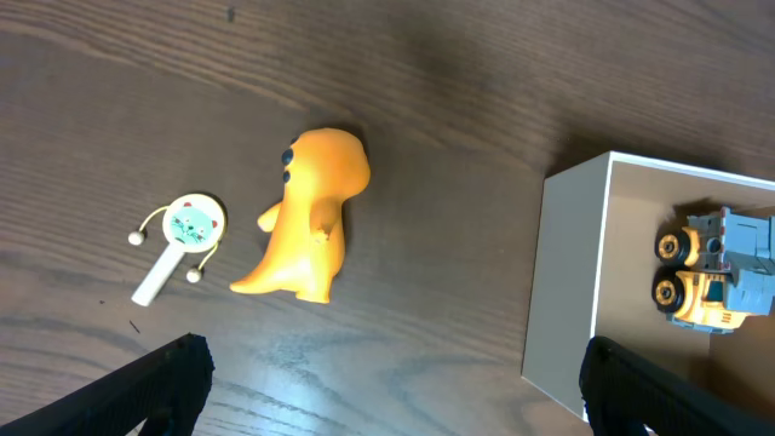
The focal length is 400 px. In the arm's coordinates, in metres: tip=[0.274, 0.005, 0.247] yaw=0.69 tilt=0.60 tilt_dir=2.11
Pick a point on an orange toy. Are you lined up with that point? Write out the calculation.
Orange toy: at (327, 175)
Where the gripper would land if lowered vertically: (358, 295)
Gap right in the picture ≈ -0.027 m
Gap up in the picture ≈ 0.093 m
Picture right, in the arm's axes = (cos(yaw), sin(yaw)) = (cos(0.69), sin(0.69)) = (0.771, 0.637)
Picture up, in the arm's axes = (-sin(yaw), cos(yaw)) = (-0.637, 0.771)
Move = gap right × picture right + gap up × picture up = -0.027 × (0.771, 0.637) + 0.093 × (-0.637, 0.771) = (-0.080, 0.055) m
Goal = tip + move = (0.274, 0.005) + (-0.080, 0.055) = (0.194, 0.060) m
Distance to move = √((-0.080)² + 0.055²) = 0.097 m
Lined up (within 0.02 m)? 0.097 ≥ 0.02, so no
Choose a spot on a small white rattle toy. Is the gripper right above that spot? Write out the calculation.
Small white rattle toy: at (195, 217)
Where the gripper would land if lowered vertically: (358, 295)
Gap right in the picture ≈ -0.141 m
Gap up in the picture ≈ 0.065 m
Picture right, in the arm's axes = (cos(yaw), sin(yaw)) = (cos(0.69), sin(0.69)) = (0.771, 0.637)
Picture up, in the arm's axes = (-sin(yaw), cos(yaw)) = (-0.637, 0.771)
Move = gap right × picture right + gap up × picture up = -0.141 × (0.771, 0.637) + 0.065 × (-0.637, 0.771) = (-0.150, -0.040) m
Goal = tip + move = (0.274, 0.005) + (-0.150, -0.040) = (0.124, -0.035) m
Distance to move = √((-0.150)² + (-0.040)²) = 0.155 m
Lined up (within 0.02 m)? 0.155 ≥ 0.02, so no
